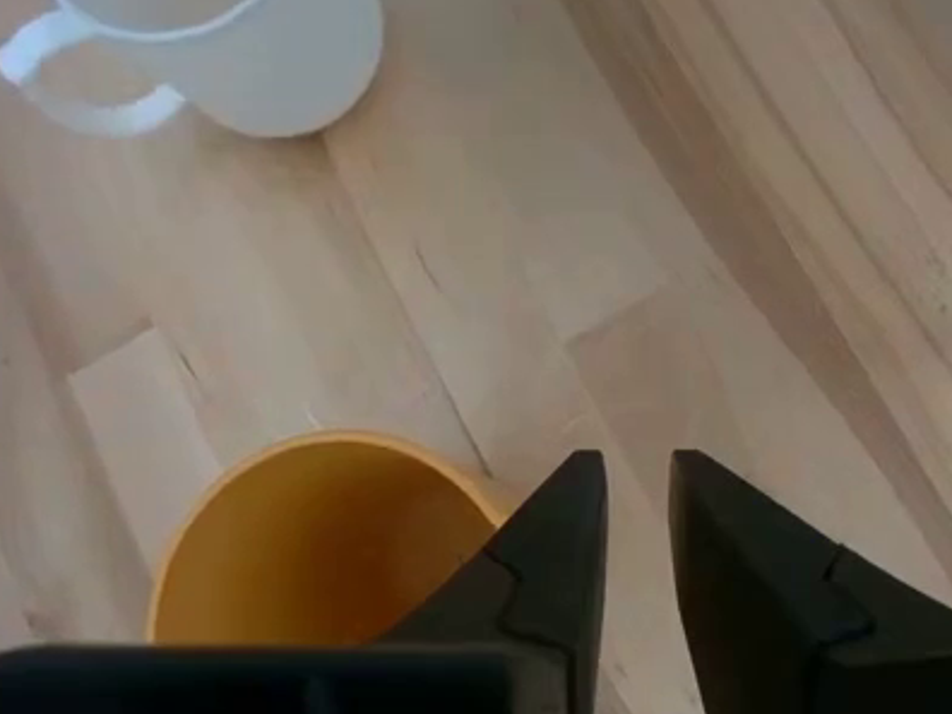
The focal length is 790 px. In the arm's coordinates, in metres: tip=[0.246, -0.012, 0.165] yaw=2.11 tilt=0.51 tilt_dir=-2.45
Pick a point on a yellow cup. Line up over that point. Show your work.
Yellow cup: at (342, 522)
Where the gripper would land: (644, 469)
Offset right in the image ≈ -0.094 m
Offset up in the image ≈ -0.017 m
Image right, in the arm's axes = (cos(yaw), sin(yaw)) = (cos(2.11), sin(2.11)) = (-0.513, 0.858)
Image up, in the arm's axes = (-sin(yaw), cos(yaw)) = (-0.858, -0.513)
Move = offset right × image right + offset up × image up = -0.094 × (-0.513, 0.858) + (-0.017) × (-0.858, -0.513) = (0.063, -0.072) m
Target = tip + move = (0.246, -0.012) + (0.063, -0.072) = (0.309, -0.084) m
Length of the move = √(0.063² + (-0.072)²) = 0.096 m
Lined up already (within 0.02 m)? 0.096 ≥ 0.02, so no
